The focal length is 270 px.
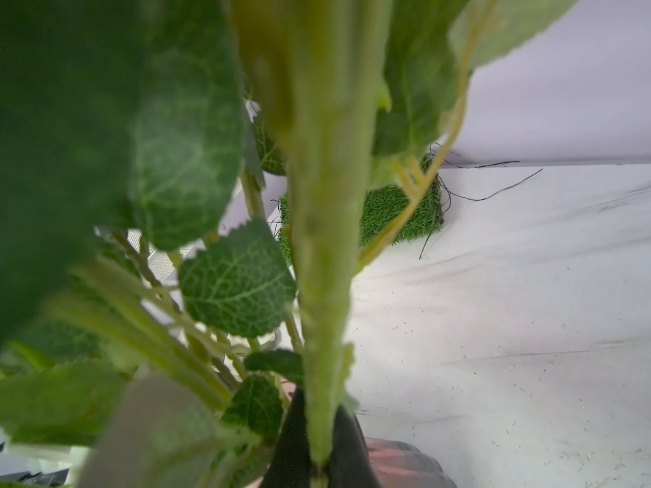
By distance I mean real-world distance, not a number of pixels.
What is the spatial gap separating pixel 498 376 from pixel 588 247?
171 millimetres

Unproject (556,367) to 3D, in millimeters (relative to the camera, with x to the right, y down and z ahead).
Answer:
(217, 108, 266)

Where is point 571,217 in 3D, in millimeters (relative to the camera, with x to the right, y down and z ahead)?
(299, -30, 342)

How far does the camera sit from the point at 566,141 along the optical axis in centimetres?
39.6

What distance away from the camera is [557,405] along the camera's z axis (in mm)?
251

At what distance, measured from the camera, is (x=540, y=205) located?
372mm

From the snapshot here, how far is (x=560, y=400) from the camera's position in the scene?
0.252m

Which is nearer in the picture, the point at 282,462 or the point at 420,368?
the point at 282,462

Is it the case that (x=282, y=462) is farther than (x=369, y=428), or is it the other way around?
(x=369, y=428)

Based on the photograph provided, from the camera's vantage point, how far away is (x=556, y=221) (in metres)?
0.349

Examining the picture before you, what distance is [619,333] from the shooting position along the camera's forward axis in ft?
0.852

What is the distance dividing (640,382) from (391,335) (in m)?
0.216

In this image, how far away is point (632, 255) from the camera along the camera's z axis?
11.42 inches

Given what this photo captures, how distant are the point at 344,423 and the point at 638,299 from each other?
34.7cm

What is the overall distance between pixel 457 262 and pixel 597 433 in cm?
19.6

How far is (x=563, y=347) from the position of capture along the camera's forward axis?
273 millimetres

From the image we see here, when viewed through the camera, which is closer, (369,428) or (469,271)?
(369,428)
